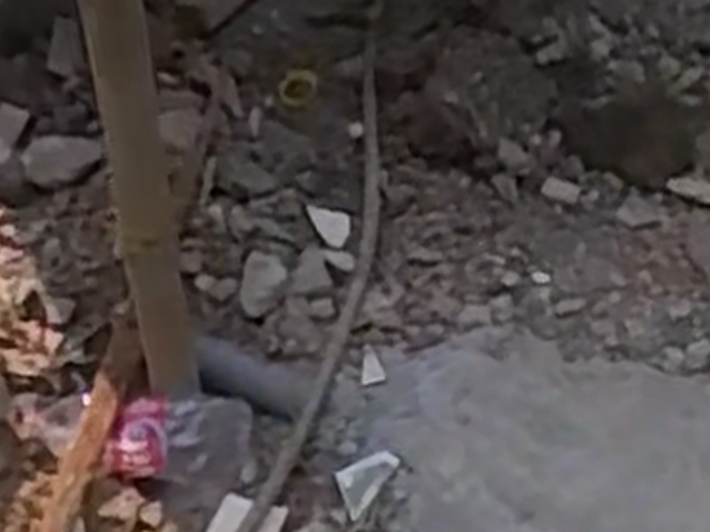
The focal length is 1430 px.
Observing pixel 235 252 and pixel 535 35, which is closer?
pixel 235 252

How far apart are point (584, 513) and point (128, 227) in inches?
26.23

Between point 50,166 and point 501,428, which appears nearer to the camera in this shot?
point 501,428

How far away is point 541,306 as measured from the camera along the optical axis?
178.9 centimetres

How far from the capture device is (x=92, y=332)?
5.728 ft

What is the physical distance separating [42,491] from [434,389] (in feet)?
1.522

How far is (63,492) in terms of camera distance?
164.4cm

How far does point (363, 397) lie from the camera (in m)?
1.697

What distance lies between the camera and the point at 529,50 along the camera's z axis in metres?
2.089

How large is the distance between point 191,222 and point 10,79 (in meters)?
0.350

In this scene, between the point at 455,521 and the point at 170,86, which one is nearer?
the point at 455,521

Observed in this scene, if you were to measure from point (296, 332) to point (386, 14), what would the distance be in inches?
21.86

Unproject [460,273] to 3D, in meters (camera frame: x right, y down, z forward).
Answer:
(0.136, 0.010, 1.826)

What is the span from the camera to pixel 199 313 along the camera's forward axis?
5.779 feet

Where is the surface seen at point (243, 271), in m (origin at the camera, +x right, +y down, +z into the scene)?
(-0.137, 0.007, 1.769)

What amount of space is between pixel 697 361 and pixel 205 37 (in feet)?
2.628

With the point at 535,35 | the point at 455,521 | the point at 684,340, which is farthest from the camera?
the point at 535,35

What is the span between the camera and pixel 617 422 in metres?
1.642

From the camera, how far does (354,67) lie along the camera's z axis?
2.028 m

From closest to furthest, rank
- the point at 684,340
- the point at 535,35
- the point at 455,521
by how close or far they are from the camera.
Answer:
the point at 455,521, the point at 684,340, the point at 535,35

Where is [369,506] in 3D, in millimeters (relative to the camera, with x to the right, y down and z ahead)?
(16, 271, 1606)

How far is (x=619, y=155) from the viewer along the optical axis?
6.665ft

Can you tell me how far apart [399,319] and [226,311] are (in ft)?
0.701
